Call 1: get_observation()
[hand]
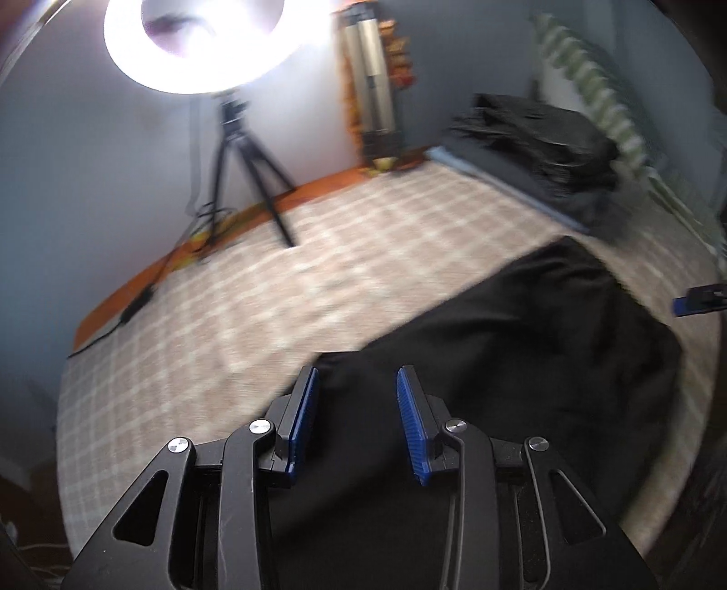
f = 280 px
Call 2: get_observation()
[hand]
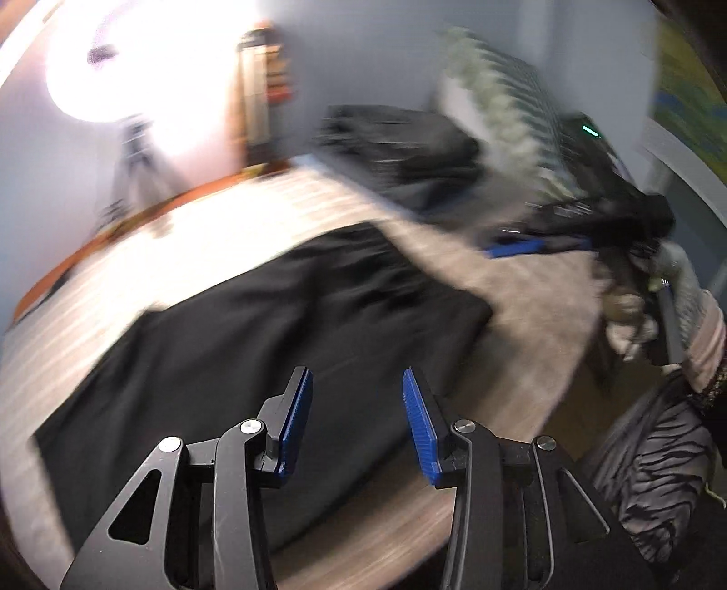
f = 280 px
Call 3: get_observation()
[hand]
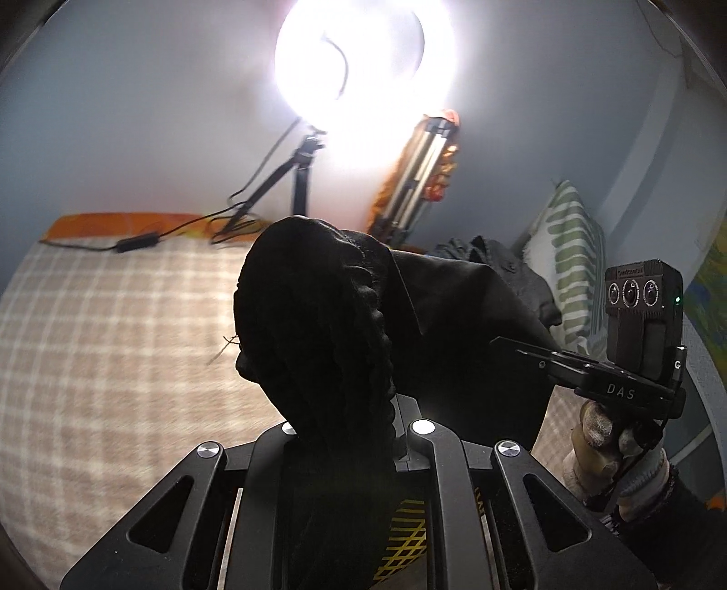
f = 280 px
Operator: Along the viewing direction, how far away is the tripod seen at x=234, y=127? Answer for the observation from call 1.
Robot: Roughly 10.3 in.
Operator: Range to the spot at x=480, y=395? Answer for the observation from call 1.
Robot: Around 6.7 in.
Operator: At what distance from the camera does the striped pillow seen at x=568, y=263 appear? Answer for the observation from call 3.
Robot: Close to 27.0 in.
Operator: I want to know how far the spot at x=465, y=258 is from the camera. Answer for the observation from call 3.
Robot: I'd say 19.5 in.
